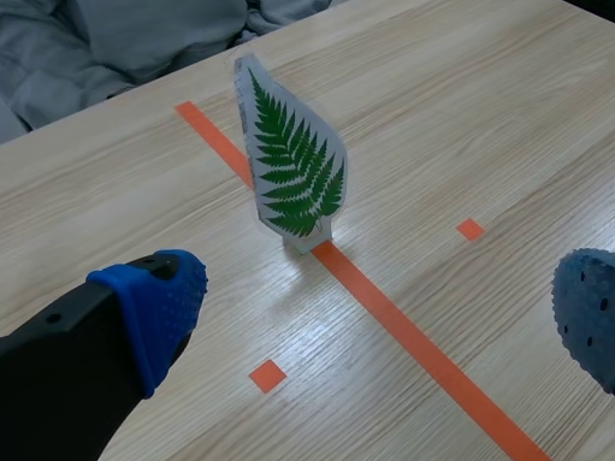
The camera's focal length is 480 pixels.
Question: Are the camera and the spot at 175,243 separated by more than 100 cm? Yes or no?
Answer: No.

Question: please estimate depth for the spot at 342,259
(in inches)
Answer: 16

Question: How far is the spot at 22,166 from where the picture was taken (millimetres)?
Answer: 503

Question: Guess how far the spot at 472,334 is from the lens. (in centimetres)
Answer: 35

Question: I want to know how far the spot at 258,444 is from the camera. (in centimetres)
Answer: 31

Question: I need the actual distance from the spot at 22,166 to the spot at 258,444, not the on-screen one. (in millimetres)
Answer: 381

